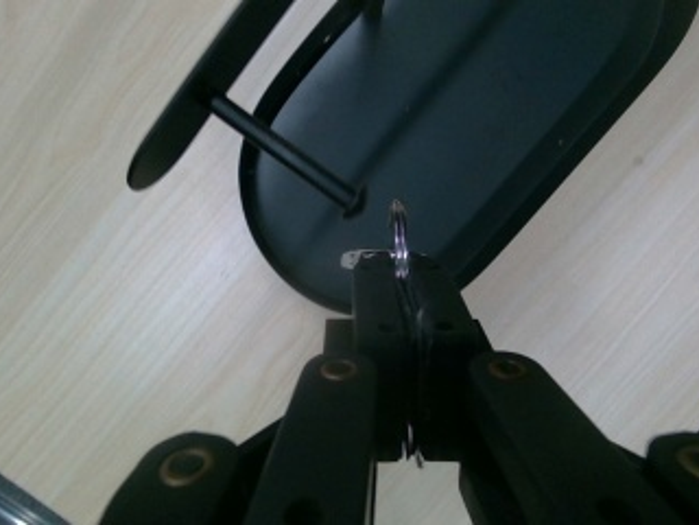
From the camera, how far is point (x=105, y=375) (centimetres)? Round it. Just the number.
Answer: 30
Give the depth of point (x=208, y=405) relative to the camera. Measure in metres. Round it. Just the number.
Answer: 0.30
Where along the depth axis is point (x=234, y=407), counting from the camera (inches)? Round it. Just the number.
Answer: 12
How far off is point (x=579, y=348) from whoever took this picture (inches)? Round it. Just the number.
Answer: 12
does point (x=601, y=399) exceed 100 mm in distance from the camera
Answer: Yes
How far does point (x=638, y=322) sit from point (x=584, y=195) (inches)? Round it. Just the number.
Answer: 4
